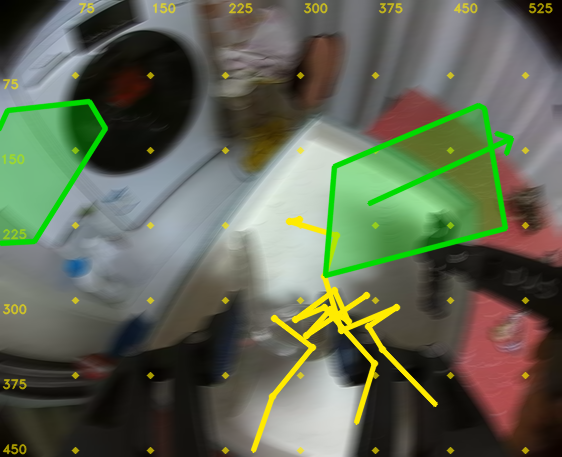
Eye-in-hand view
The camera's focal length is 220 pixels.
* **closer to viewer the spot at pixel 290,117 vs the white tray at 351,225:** The white tray at 351,225
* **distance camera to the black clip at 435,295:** 11.9 centimeters
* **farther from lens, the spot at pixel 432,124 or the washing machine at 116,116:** The washing machine at 116,116
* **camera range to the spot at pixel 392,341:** 14.3 centimeters
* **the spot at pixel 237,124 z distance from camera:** 92.7 centimeters
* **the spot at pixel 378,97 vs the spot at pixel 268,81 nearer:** The spot at pixel 268,81
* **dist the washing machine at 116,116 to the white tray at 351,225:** 69.8 centimeters
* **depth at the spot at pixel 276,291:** 16.0 centimeters
